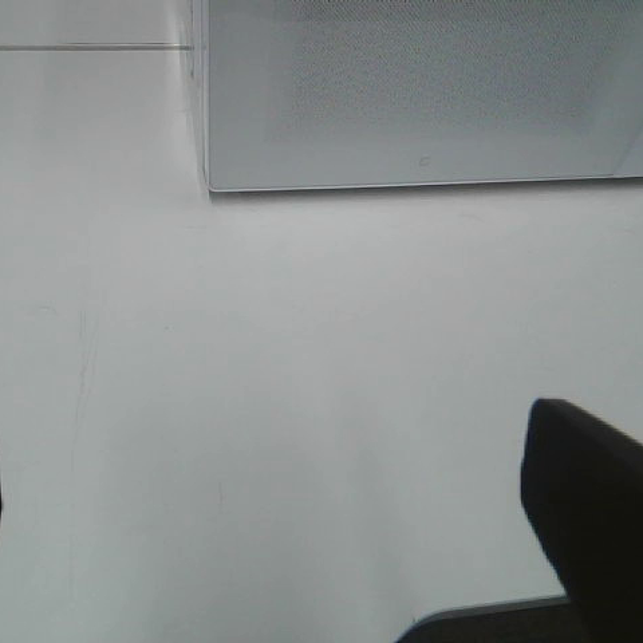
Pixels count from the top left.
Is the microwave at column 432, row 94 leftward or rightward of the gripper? right
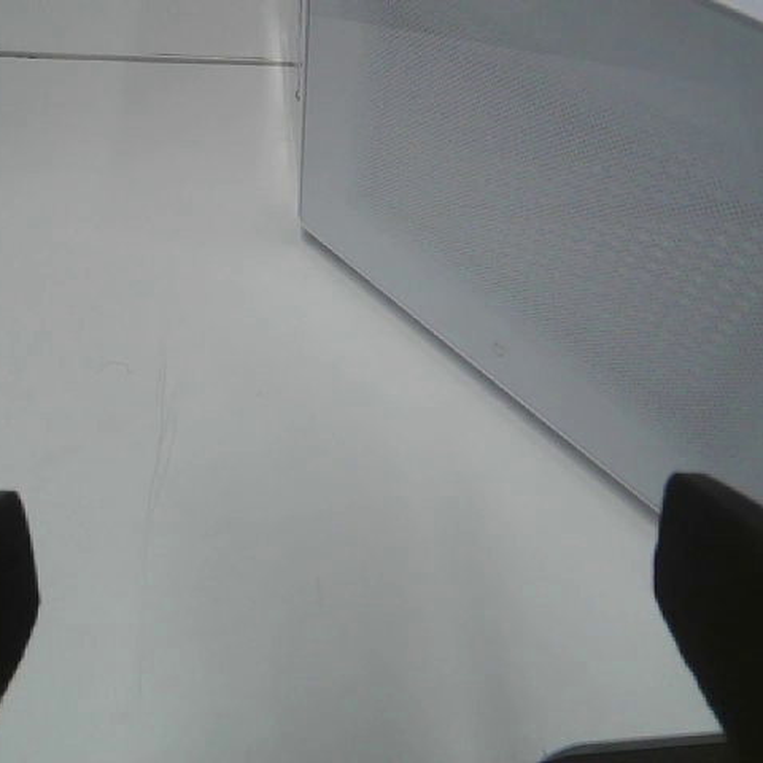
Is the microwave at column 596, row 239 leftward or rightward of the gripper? right
